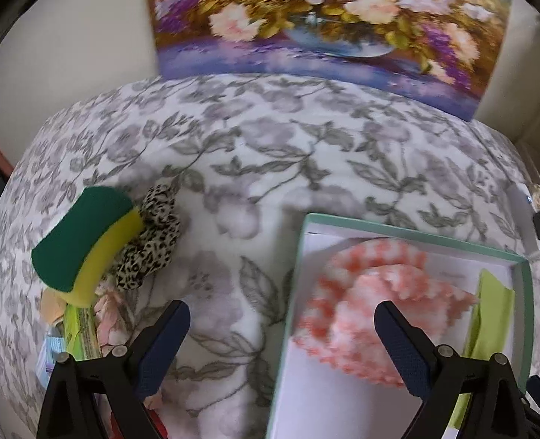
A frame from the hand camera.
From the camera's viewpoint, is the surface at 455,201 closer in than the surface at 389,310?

no

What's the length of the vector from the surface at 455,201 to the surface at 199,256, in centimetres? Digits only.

28.3

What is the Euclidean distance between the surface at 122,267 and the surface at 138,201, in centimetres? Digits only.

9.0

